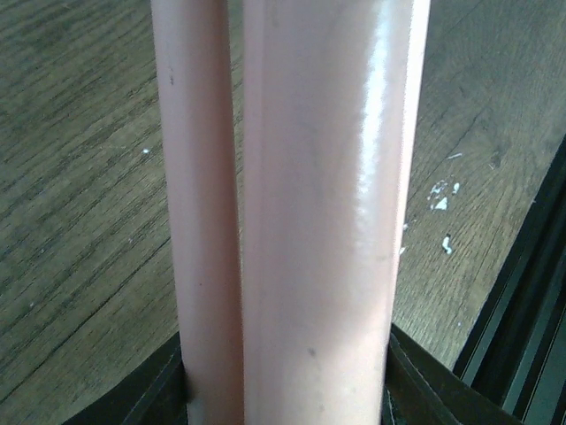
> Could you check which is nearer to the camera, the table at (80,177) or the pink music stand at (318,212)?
the pink music stand
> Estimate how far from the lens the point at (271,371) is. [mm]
approx. 62mm
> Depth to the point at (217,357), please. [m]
approx. 0.071m
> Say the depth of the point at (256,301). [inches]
approx. 2.4in
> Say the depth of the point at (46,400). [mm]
approx. 143mm
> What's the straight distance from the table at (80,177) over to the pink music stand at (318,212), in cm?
approx. 15.4cm
